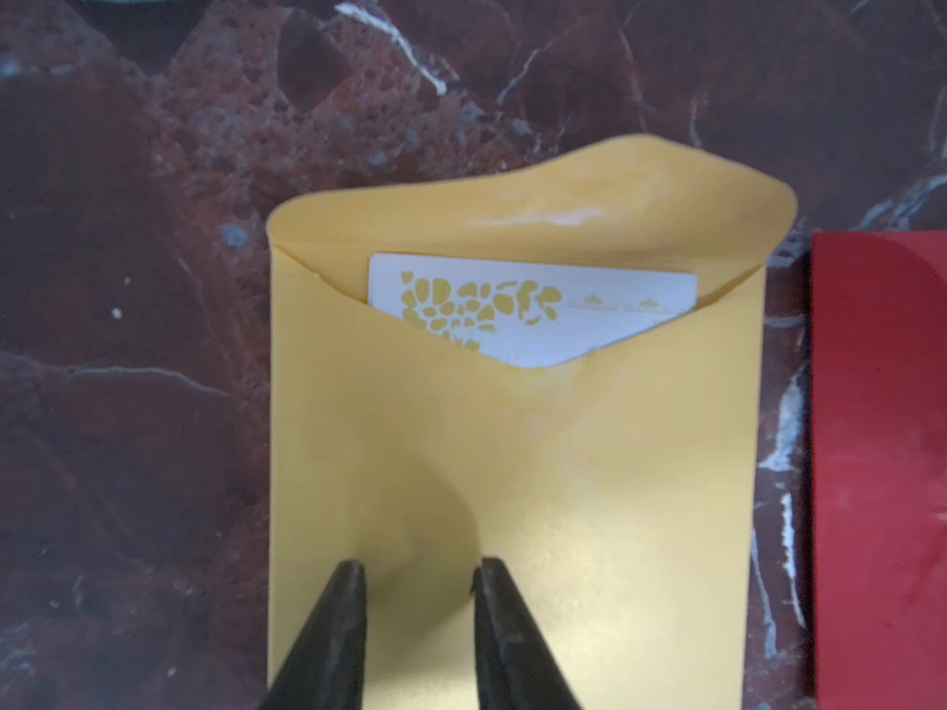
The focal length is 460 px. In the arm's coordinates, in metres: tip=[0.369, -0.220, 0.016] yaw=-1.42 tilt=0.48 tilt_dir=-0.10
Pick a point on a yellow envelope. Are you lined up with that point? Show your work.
Yellow envelope: at (514, 483)
Where the gripper would land: (418, 574)
Error right in the picture ≈ 0.021 m
Error up in the picture ≈ 0.017 m
Picture right, in the arm's axes = (cos(yaw), sin(yaw)) = (cos(-1.42), sin(-1.42)) = (0.150, -0.989)
Picture up, in the arm's axes = (-sin(yaw), cos(yaw)) = (0.989, 0.150)
Move = error right × picture right + error up × picture up = 0.021 × (0.150, -0.989) + 0.017 × (0.989, 0.150) = (0.020, -0.018) m
New position = tip + move = (0.369, -0.220) + (0.020, -0.018) = (0.389, -0.238) m
Distance to move = √(0.020² + (-0.018)²) = 0.027 m
Lined up (within 0.02 m)? 0.027 ≥ 0.02, so no
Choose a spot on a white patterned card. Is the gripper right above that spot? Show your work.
White patterned card: at (533, 312)
Where the gripper would land: (418, 574)
Error right in the picture ≈ 0.025 m
Error up in the picture ≈ 0.052 m
Picture right, in the arm's axes = (cos(yaw), sin(yaw)) = (cos(-1.42), sin(-1.42)) = (0.150, -0.989)
Picture up, in the arm's axes = (-sin(yaw), cos(yaw)) = (0.989, 0.150)
Move = error right × picture right + error up × picture up = 0.025 × (0.150, -0.989) + 0.052 × (0.989, 0.150) = (0.055, -0.017) m
New position = tip + move = (0.369, -0.220) + (0.055, -0.017) = (0.424, -0.237) m
Distance to move = √(0.055² + (-0.017)²) = 0.058 m
Lined up (within 0.02 m)? 0.058 ≥ 0.02, so no
